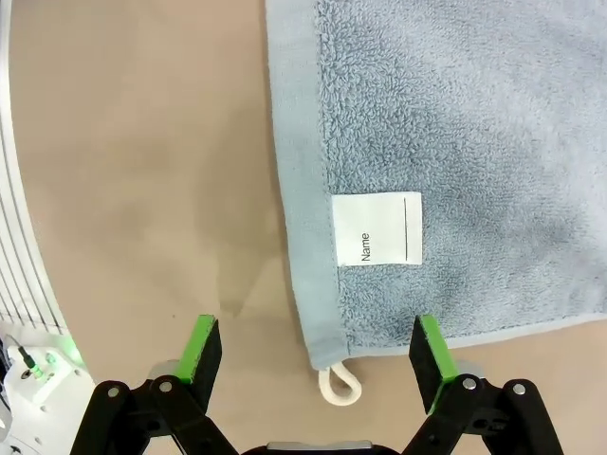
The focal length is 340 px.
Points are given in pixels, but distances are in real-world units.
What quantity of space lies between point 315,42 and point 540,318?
16.9 centimetres

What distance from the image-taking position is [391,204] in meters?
0.130

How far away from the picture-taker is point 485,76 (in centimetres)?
10.7

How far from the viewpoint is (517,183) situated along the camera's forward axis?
12.2 cm

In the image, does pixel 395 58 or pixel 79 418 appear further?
pixel 79 418

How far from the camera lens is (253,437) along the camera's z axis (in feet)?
0.650

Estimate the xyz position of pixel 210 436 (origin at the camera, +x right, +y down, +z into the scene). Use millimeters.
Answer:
(-23, 49, 72)

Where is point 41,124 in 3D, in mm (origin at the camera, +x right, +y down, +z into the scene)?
(-125, -53, 123)

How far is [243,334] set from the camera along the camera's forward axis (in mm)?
161

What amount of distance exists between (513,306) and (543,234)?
0.039 metres

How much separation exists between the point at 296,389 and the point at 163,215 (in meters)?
0.113

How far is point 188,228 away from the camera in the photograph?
0.140m

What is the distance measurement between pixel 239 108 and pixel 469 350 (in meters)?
0.157

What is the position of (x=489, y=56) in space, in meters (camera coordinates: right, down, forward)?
(0.069, -0.067, 0.104)

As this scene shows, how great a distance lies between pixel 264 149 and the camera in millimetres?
125

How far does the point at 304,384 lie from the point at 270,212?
97mm

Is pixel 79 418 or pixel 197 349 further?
pixel 79 418

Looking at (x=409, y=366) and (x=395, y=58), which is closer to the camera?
(x=395, y=58)

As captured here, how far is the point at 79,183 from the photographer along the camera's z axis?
0.134 meters

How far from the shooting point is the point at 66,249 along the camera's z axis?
5.88 inches

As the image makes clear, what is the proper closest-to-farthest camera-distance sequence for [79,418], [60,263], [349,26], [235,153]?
[349,26], [235,153], [60,263], [79,418]

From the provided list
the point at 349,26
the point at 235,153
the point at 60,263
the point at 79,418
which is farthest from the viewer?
the point at 79,418

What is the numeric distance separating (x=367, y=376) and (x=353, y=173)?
10.7 cm
